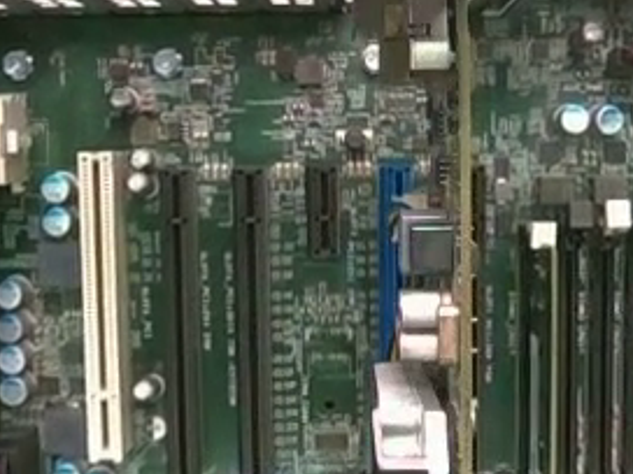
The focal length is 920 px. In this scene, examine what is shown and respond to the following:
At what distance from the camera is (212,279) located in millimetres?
263

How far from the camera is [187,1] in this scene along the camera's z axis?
23.7 cm

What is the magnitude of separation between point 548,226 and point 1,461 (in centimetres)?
15.7

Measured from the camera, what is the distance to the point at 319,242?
0.828 feet

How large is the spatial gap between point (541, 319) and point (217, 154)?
0.337ft

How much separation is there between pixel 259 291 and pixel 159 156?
4.7cm

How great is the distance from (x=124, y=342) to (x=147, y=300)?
1.3 centimetres

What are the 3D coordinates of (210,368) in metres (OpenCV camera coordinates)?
(-0.030, 0.037, 0.264)

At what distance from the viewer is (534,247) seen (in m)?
0.242

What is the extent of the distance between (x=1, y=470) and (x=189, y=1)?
0.430ft

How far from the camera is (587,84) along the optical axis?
256 millimetres

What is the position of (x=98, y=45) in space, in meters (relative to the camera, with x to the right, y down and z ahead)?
(-0.061, -0.054, 0.258)

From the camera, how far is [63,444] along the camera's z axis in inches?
10.33

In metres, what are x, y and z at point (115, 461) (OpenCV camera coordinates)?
(-0.055, 0.062, 0.256)

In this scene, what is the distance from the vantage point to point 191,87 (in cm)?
25.8

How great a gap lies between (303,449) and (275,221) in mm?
66

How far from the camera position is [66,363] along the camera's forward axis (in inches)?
10.44

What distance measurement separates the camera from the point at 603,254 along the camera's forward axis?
254 mm
